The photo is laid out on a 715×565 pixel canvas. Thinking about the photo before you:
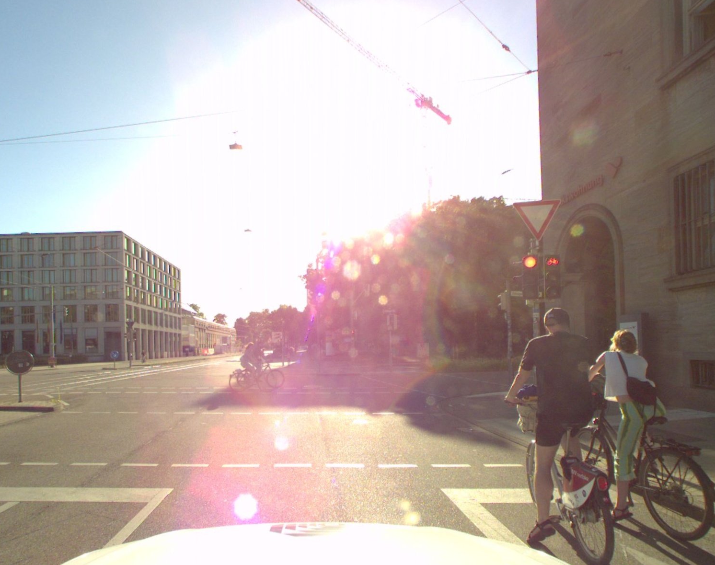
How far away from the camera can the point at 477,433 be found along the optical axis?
8.57 m

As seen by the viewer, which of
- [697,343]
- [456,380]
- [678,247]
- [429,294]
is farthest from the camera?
[429,294]

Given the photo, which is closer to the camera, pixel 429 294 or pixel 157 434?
pixel 157 434

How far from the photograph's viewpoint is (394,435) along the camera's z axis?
832 centimetres

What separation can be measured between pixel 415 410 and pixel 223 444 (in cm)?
583

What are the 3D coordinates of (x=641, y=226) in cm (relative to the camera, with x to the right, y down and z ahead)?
(612, -112, 1135)

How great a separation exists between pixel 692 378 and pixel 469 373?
14.2 meters

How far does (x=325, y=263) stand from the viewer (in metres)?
52.2

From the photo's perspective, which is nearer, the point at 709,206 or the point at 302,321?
the point at 709,206

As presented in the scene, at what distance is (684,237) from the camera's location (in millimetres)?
10254

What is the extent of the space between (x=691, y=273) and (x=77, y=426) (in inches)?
484

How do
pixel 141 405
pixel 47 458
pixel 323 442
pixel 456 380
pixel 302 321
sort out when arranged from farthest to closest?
pixel 302 321 > pixel 456 380 > pixel 141 405 > pixel 323 442 > pixel 47 458

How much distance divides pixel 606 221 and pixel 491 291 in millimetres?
34977

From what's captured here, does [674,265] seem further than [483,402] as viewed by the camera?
No

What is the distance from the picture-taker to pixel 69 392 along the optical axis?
15.3m

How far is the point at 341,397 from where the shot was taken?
14.3 metres

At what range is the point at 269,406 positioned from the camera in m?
12.2

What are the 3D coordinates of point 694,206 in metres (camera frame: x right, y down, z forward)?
(6.26, -1.33, 9.94)

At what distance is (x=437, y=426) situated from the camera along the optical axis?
30.3 feet

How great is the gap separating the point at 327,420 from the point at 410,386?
884 cm

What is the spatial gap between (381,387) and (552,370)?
46.8 ft

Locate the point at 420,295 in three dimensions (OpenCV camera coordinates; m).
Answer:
(5.27, 1.31, 42.27)

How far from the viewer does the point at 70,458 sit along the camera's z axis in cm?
593
